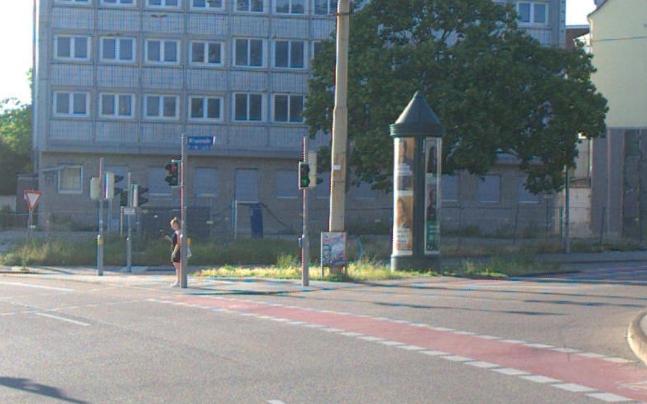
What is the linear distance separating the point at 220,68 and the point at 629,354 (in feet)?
179

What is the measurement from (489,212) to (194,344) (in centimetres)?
5583

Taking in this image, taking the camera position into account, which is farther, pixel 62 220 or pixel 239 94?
pixel 239 94

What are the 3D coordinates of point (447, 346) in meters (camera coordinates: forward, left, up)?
(16.23, -1.51, -1.69)

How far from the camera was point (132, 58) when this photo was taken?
6711cm

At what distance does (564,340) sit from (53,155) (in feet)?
171

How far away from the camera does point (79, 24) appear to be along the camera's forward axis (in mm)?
66331

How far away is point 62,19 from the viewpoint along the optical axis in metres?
66.1

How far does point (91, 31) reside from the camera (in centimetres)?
6653

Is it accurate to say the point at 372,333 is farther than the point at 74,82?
No

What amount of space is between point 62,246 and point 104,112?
15141 mm

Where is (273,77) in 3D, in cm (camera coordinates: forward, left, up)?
(6875, 265, 621)

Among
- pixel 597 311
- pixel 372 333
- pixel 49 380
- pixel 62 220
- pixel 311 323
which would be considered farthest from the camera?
pixel 62 220

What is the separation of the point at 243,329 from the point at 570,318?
17.3ft

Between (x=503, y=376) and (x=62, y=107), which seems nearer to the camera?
(x=503, y=376)

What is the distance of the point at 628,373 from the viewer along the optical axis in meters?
13.7

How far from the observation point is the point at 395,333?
59.5ft

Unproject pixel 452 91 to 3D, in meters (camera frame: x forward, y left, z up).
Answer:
(50.53, -4.85, 3.98)

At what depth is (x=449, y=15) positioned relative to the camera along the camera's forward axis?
190ft

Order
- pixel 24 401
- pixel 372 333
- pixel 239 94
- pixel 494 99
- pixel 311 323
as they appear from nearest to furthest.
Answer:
pixel 24 401 → pixel 372 333 → pixel 311 323 → pixel 494 99 → pixel 239 94

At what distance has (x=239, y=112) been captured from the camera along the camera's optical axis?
75.3 metres

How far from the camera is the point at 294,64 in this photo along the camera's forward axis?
69180 millimetres

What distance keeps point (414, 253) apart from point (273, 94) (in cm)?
2982
